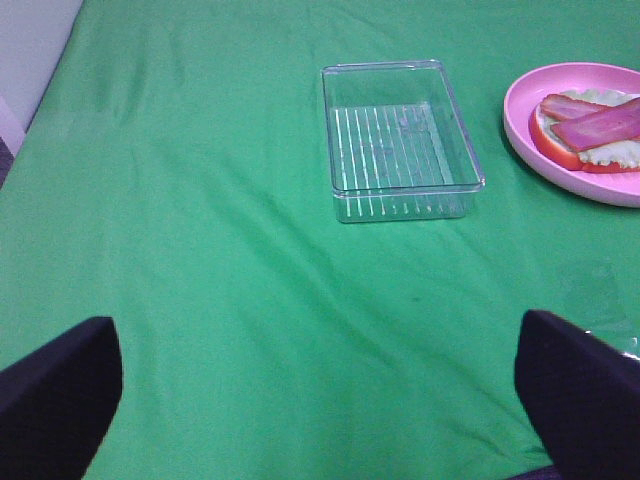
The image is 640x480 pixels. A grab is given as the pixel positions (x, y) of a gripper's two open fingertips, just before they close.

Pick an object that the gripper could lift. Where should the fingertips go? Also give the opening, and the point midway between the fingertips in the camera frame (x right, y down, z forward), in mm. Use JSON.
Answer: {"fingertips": [[432, 148], [482, 155]], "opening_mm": 50, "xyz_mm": [140, -66, 497]}

